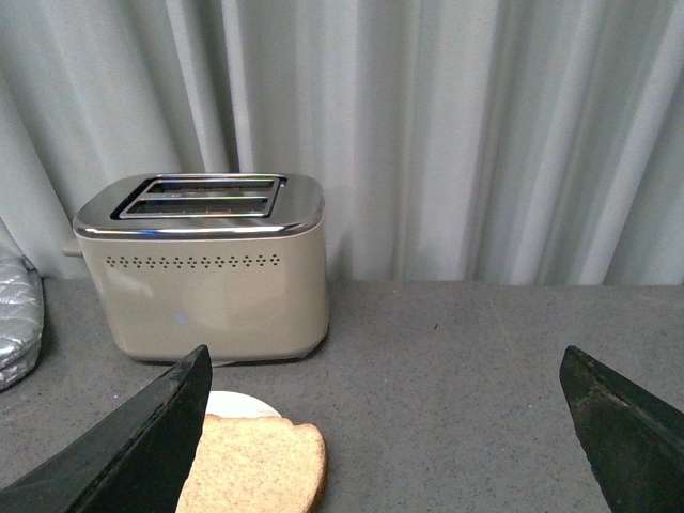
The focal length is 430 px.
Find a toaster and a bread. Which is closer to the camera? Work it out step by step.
Toaster: at (200, 259), depth ≈ 40.7 cm
Bread: at (264, 464), depth ≈ 35.4 cm
Depths: 35.4 < 40.7
Closer: bread
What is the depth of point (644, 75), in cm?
49.4
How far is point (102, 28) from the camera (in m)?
0.470
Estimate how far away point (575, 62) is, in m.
0.482
